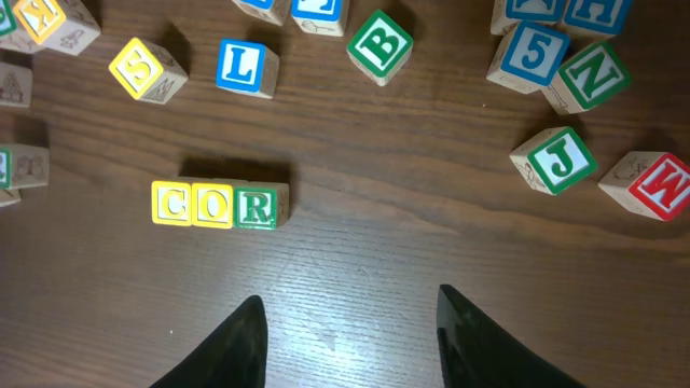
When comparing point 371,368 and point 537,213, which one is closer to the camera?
point 537,213

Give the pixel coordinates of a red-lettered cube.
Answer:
[658,184]

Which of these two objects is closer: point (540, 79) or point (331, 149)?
point (540, 79)

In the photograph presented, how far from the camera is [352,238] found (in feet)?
0.84

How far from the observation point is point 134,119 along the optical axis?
268mm

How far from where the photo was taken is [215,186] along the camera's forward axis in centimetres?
23.4

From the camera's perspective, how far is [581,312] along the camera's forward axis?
241 millimetres

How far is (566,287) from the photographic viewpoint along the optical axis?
24.1 centimetres

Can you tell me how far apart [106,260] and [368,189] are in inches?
8.86

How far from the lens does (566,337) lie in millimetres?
245

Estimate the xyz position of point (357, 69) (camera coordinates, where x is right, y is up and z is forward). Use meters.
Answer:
(0.011, 0.085, 0.241)

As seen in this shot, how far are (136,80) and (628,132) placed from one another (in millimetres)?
323

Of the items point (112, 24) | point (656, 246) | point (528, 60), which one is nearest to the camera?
point (528, 60)

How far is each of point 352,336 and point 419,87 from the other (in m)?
0.19

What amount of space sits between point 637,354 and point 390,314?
17.0 centimetres

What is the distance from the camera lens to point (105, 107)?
0.27 m

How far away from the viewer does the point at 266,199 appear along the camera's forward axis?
230 mm

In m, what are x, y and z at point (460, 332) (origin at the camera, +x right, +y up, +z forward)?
(0.026, -0.031, 0.077)
